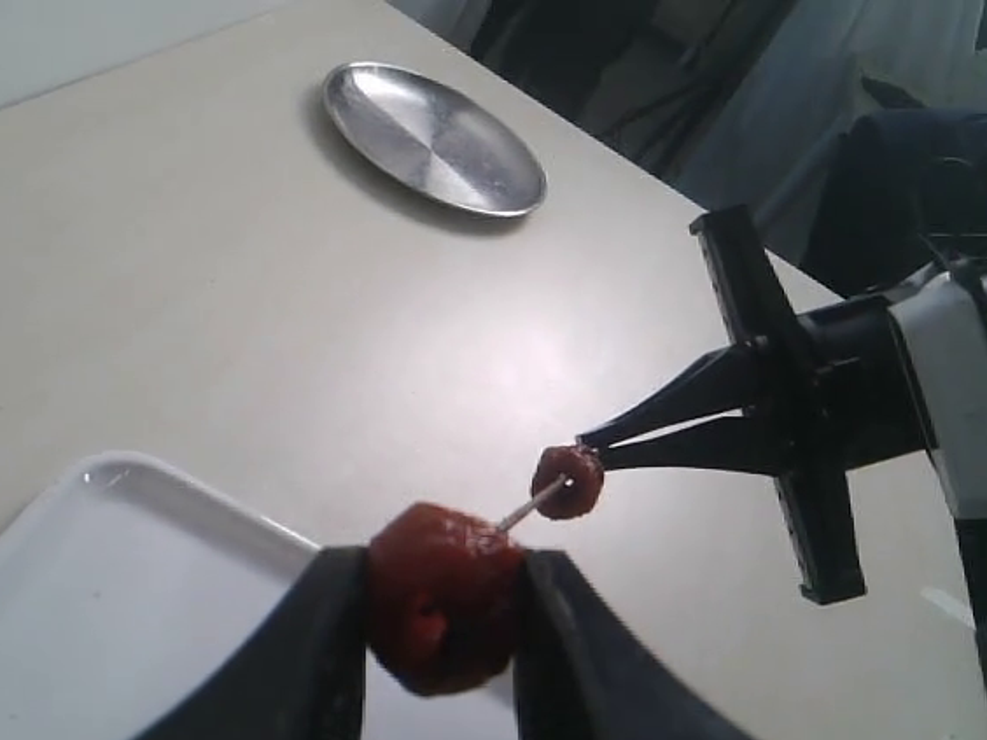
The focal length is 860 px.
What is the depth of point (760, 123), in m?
1.938
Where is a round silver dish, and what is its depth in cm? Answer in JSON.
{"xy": [440, 144], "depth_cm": 71.7}
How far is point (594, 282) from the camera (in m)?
0.679
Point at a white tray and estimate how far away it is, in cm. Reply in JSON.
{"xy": [125, 585], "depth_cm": 34.1}
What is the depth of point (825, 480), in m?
0.332
